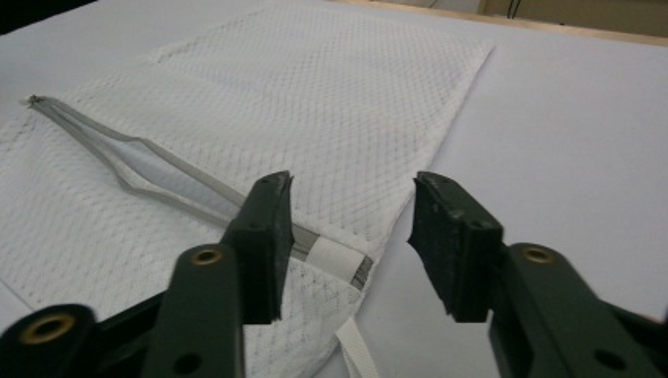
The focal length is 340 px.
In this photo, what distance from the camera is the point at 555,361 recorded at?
1.92 inches

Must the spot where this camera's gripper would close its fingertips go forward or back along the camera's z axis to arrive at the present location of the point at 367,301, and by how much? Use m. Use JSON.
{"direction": "forward", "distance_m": 0.040}

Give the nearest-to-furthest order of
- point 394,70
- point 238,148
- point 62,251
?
point 62,251
point 238,148
point 394,70

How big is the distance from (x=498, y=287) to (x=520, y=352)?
14 millimetres

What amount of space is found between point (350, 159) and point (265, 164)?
2.13 inches

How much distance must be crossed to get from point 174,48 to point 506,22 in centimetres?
35.7

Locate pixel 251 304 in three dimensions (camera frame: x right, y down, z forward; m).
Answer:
(-0.019, 0.026, 0.078)

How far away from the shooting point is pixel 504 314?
6.9cm

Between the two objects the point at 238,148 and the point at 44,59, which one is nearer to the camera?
the point at 238,148

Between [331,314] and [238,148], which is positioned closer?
[331,314]

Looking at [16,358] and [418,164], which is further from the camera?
[418,164]

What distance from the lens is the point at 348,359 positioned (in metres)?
0.13

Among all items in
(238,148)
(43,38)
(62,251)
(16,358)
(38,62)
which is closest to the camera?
(16,358)

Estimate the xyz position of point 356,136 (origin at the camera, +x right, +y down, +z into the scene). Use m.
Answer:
(0.016, -0.036, 0.236)

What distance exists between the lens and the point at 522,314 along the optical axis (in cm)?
6.1

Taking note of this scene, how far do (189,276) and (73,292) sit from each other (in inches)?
5.38

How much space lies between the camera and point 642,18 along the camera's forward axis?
3.179ft

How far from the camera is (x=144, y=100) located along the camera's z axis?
0.927ft

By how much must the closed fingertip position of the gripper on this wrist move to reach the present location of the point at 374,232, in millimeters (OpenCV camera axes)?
(12, 16, 65)

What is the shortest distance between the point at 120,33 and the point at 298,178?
346mm

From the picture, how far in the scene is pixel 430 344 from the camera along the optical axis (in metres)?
0.14

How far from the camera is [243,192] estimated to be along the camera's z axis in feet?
0.64

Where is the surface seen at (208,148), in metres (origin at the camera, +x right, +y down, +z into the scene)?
(-0.084, -0.027, 0.230)

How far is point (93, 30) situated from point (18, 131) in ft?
0.74

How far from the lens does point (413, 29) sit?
1.181 feet

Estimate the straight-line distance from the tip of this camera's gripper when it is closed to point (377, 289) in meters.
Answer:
0.06

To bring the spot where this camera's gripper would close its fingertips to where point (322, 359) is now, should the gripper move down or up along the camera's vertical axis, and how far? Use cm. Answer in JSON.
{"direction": "down", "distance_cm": 6.1}
